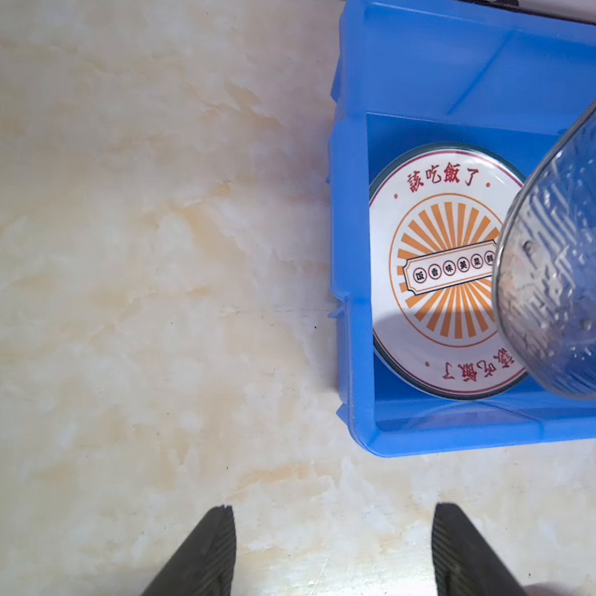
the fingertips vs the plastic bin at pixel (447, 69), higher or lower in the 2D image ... lower
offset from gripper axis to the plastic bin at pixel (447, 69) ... right: 8.8 cm and up: 11.1 cm
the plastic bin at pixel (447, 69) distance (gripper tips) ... 28.8 cm
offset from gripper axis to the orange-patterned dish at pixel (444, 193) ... right: 9.5 cm and up: 3.2 cm
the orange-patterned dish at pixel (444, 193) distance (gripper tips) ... 26.8 cm
